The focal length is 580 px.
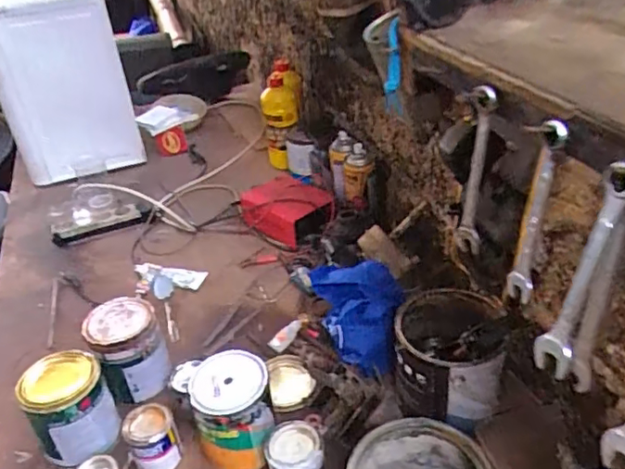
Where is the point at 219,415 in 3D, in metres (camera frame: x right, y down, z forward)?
(-0.118, 0.229, 0.731)

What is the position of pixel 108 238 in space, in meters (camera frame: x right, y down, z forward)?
(-0.450, 0.009, 1.280)

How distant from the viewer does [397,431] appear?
2.148ft

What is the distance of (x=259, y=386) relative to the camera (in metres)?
0.761

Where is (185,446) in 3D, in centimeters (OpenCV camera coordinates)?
(-18.1, 30.3, 82.6)

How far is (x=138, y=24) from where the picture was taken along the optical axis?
2.086 metres

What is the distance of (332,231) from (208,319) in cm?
29.4

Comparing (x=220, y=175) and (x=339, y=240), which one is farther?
(x=220, y=175)

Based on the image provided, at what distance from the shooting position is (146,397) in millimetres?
903

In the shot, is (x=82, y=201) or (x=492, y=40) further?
(x=82, y=201)

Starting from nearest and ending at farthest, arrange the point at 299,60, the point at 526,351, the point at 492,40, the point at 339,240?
1. the point at 492,40
2. the point at 526,351
3. the point at 339,240
4. the point at 299,60

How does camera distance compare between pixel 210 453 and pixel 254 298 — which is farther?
pixel 254 298

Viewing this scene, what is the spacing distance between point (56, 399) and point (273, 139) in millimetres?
853

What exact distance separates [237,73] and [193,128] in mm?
270

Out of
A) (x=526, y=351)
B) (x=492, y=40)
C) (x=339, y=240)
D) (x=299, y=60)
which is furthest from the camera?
(x=299, y=60)

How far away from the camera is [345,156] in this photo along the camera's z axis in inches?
45.39

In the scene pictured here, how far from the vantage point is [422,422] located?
0.656m

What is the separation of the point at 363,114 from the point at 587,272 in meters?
0.910

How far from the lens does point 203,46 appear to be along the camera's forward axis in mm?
2203

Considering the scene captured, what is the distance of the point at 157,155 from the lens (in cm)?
150.7

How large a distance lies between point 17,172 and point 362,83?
939 millimetres

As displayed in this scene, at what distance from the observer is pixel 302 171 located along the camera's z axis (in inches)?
55.61

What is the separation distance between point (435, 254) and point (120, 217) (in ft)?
2.342
